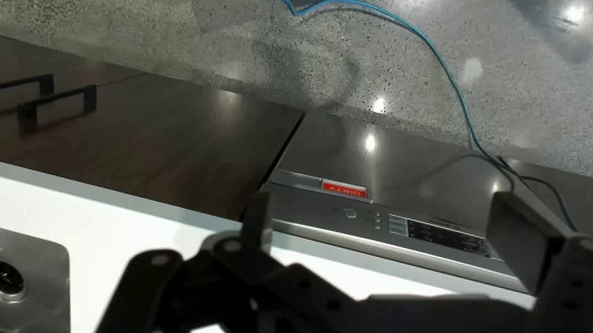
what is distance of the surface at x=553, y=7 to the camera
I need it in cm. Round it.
111 cm

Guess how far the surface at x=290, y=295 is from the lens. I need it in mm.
87 mm

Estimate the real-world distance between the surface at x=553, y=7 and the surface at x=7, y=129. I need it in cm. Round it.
135 cm

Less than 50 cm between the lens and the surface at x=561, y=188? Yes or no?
No

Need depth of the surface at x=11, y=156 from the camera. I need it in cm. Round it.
65 cm

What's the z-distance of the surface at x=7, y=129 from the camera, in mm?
738 mm

